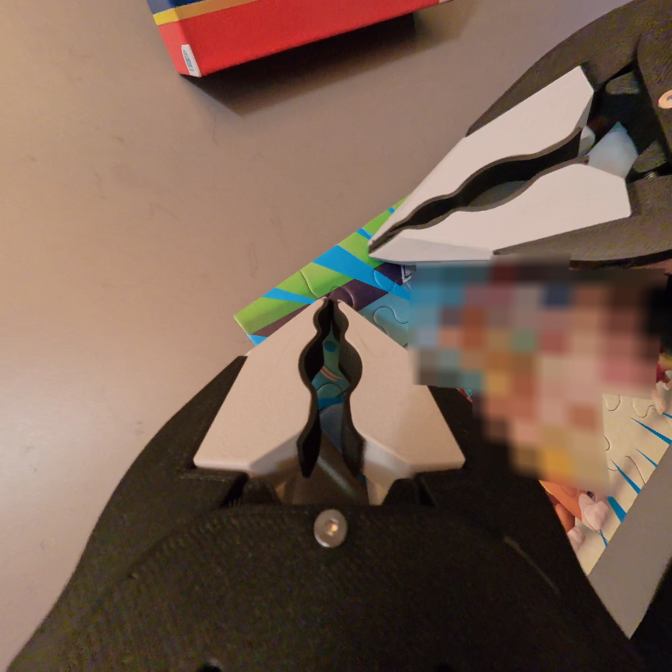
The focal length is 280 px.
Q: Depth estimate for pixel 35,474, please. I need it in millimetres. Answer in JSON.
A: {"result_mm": 115}
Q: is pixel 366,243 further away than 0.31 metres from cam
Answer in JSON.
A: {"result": false}
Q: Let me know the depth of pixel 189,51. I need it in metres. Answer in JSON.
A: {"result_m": 0.130}
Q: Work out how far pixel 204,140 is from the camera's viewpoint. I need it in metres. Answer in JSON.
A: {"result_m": 0.155}
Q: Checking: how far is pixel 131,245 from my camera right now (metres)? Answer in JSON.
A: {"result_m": 0.138}
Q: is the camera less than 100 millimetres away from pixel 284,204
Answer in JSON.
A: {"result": false}
